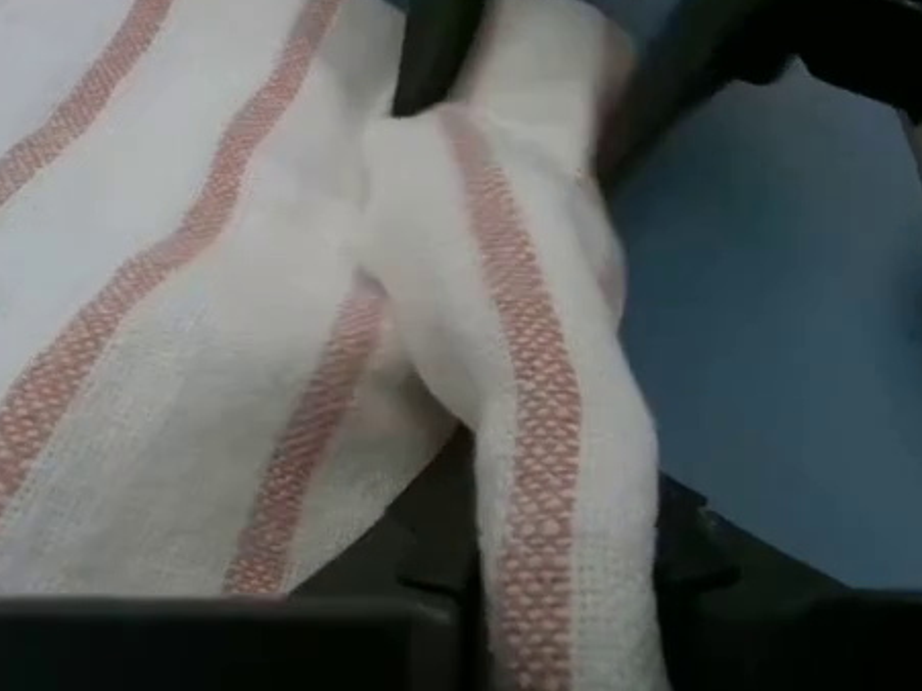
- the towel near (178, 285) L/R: left
